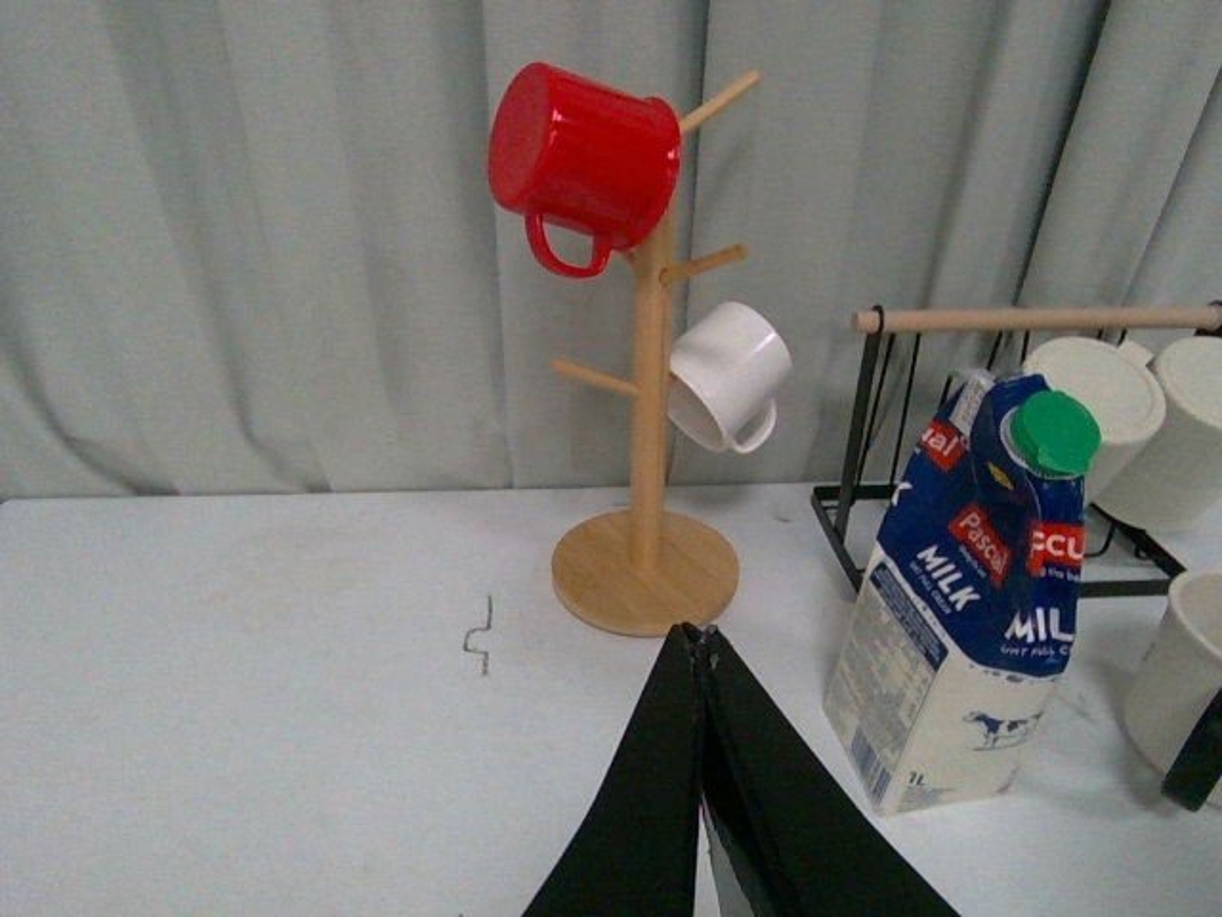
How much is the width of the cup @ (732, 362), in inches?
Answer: 3 in
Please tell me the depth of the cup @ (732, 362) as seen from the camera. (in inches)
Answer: 17 in
